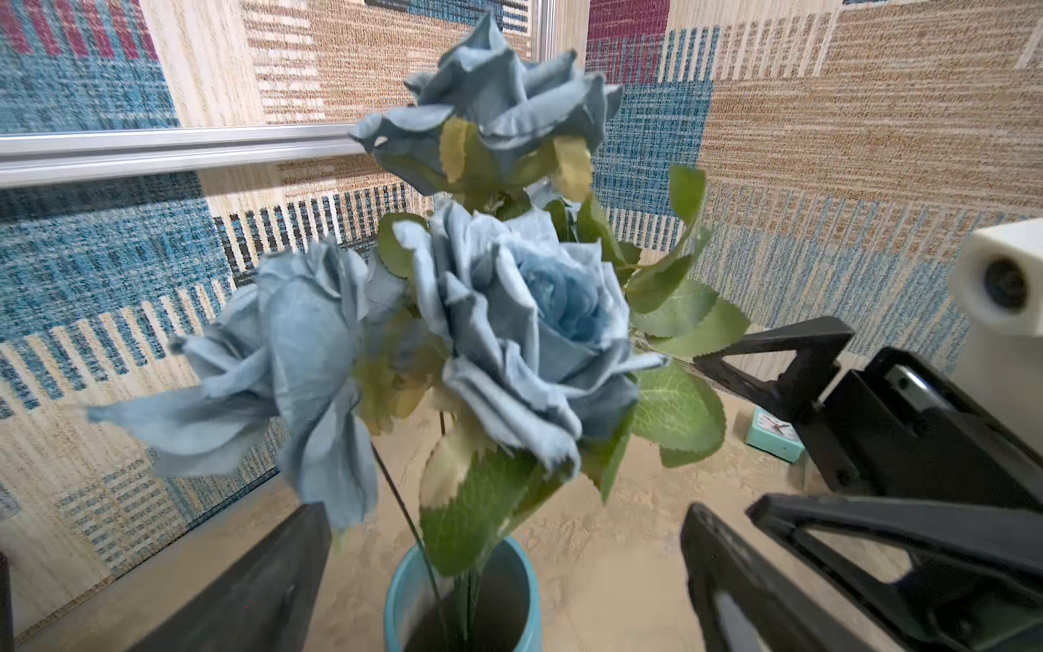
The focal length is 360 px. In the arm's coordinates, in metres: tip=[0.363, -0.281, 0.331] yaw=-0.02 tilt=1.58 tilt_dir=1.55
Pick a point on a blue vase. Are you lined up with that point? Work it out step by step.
Blue vase: at (410, 601)
Going straight down, the gripper lands at: (498, 526)
Gap right in the picture ≈ -0.046 m
Gap up in the picture ≈ 0.043 m (measured parallel to the ground, though from here the point appears below the landing spot)
Picture right, in the arm's axes = (cos(yaw), sin(yaw)) = (cos(-0.02), sin(-0.02)) = (1.000, -0.020)
Picture up, in the arm's axes = (-sin(yaw), cos(yaw)) = (0.020, 1.000)
Move = gap right × picture right + gap up × picture up = -0.046 × (1.000, -0.020) + 0.043 × (0.020, 1.000) = (-0.045, 0.044) m
New position = tip + move = (0.363, -0.281) + (-0.045, 0.044) = (0.318, -0.237) m
Distance to move = √((-0.045)² + 0.044²) = 0.063 m
Lined up (within 0.02 m)? 0.063 ≥ 0.02, so no
